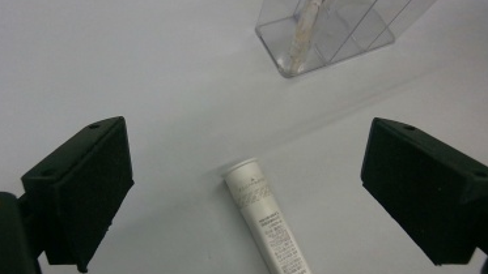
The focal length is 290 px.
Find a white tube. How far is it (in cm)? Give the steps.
Location: (271, 238)
Endpoints: (255, 241), (287, 225)
Apparent span = sqrt((287 - 255)**2 + (241 - 225)**2) = 36 px
True span ~ 2.1 cm
Distance from the camera = focal length * true span / apparent span = 290 * 2.1 / 36 = 16.9 cm
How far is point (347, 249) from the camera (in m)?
0.192
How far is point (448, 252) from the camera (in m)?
0.070
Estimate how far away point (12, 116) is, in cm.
19.5
